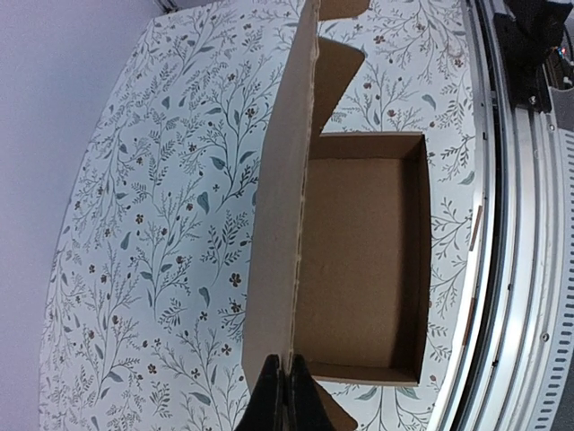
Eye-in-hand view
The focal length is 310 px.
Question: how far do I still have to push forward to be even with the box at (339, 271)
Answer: Something like 221 millimetres.

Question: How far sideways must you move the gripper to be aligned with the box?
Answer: Maybe 62 millimetres to the right.

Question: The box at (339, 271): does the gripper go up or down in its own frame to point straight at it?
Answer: Shift down.

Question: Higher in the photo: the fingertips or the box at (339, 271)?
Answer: The box at (339, 271) is higher in the photo.

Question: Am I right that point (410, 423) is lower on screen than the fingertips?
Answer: Yes.

